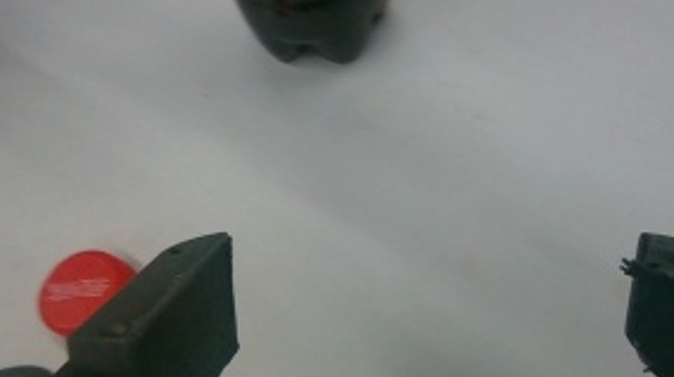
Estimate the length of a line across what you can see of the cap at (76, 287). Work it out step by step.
True size: about 2.9 cm
Edges: (42, 318), (113, 255)
Size in pixels = sqrt((113 - 42)^2 + (318 - 255)^2) = 95 px
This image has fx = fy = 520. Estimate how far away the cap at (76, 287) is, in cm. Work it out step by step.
Depth = focal length * true size / size in pixels = 520 * 2.9 / 95 = 15.9 cm
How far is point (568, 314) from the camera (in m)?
0.159
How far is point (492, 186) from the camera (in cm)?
18.0
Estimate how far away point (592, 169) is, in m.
0.179
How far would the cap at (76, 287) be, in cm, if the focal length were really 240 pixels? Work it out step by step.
Depth = focal length * true size / size in pixels = 240 * 2.9 / 95 = 7.3 cm
